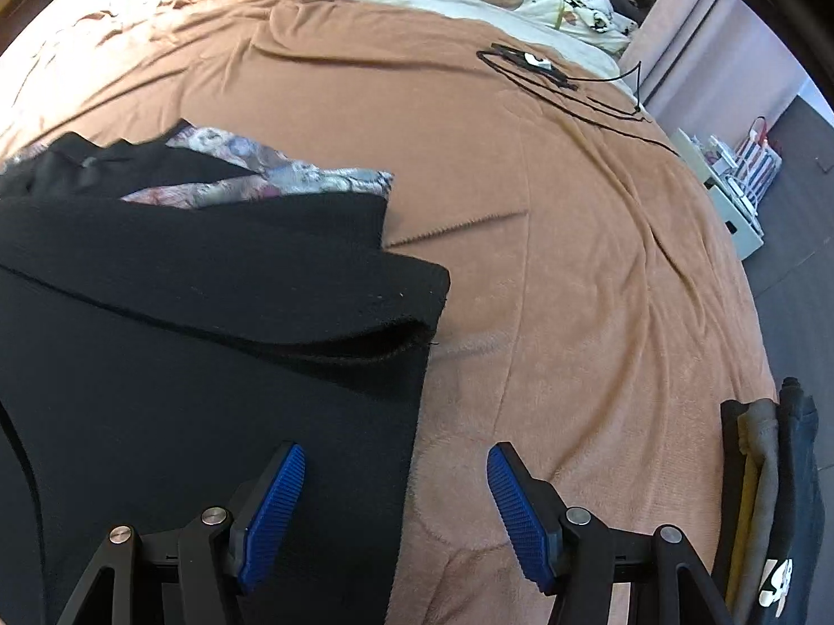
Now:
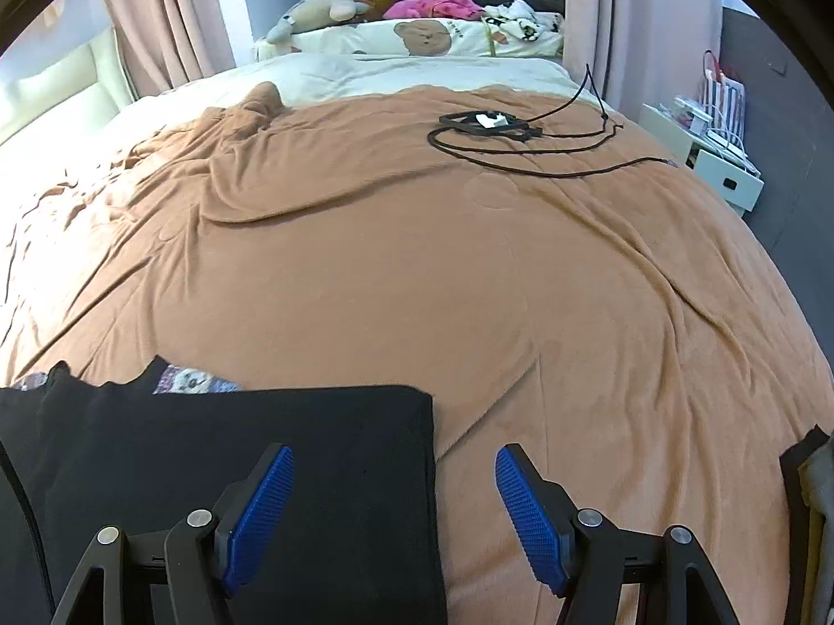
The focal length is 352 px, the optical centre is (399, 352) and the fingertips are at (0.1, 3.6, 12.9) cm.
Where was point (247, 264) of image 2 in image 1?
[287, 84]
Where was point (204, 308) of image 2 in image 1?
[236, 103]
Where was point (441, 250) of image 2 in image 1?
[466, 125]
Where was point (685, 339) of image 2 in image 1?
[654, 265]
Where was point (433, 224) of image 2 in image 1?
[464, 108]
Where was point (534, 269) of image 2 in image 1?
[540, 166]
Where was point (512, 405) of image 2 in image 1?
[501, 227]
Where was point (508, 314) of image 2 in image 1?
[510, 176]
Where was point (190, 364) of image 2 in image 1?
[213, 126]
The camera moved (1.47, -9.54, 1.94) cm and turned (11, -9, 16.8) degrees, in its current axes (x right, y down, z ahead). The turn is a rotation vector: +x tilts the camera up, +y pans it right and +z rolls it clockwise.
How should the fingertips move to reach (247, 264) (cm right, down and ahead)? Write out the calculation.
Match in image 1: (287, 84)
Lens distortion: too large to triangulate
Estimated depth ≈ 31.0 cm
Right of the camera ≈ -14.6 cm
Down from the camera ≈ -8.5 cm
From the fingertips = (right, down, depth) - fingertips = (-14.6, -8.5, 31.0) - (0.1, 3.6, 12.9) = (-14.7, -12.1, 18.1) cm
Between the fingers? no
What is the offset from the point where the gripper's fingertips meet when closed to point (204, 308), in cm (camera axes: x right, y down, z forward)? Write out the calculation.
Match in image 1: (236, 103)
Lens distortion: too large to triangulate
Estimated depth ≈ 28.6 cm
Right of the camera ≈ -17.9 cm
Down from the camera ≈ -4.0 cm
From the fingertips = (right, down, depth) - fingertips = (-17.9, -4.0, 28.6) - (0.1, 3.6, 12.9) = (-18.0, -7.6, 15.7) cm
Between the fingers? no
